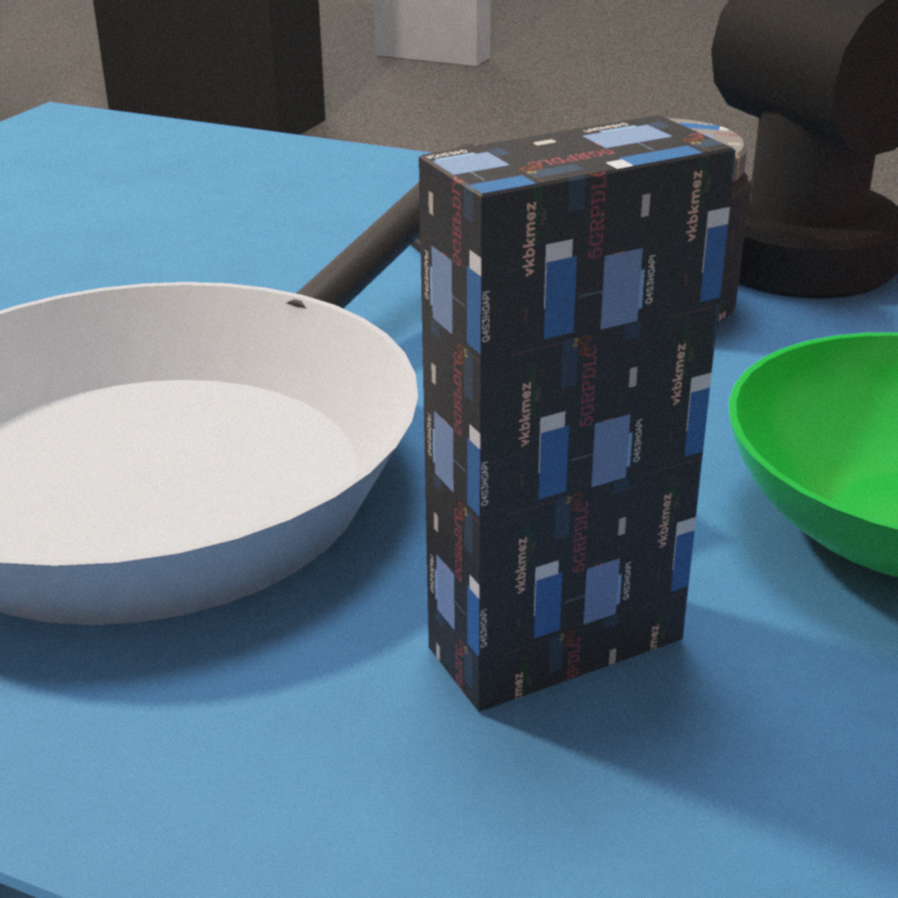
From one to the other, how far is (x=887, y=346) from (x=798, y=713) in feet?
0.697

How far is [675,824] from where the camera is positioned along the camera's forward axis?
1.308ft

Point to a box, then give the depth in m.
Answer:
(566,394), 0.394 m

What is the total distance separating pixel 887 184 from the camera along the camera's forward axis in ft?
9.505

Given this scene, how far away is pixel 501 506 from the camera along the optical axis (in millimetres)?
403

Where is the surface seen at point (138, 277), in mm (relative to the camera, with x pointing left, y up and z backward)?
(184, 102, -767)

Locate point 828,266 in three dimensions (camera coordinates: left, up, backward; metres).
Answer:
(-0.211, 0.101, -0.719)

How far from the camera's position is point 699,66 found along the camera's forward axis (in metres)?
3.776

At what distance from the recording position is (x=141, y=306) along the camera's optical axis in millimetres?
643

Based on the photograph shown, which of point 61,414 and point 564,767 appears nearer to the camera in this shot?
point 564,767

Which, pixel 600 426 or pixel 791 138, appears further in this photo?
pixel 791 138

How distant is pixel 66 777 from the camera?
1.372ft

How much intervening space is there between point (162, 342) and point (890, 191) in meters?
2.531

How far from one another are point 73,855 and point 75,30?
4256mm

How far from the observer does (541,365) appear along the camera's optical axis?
0.384 m

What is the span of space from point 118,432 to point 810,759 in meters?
0.343

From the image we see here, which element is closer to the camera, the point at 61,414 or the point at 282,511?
the point at 282,511

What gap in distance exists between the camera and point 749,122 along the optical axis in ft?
10.842
